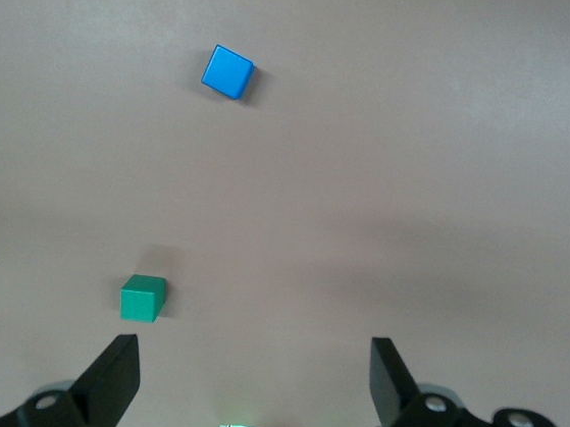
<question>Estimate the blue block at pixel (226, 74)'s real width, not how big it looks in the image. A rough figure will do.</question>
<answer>Approx. 51 millimeters</answer>
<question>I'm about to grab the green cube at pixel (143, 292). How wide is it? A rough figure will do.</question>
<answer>Approx. 60 millimeters</answer>
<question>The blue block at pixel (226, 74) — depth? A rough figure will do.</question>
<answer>Approx. 482 millimeters</answer>
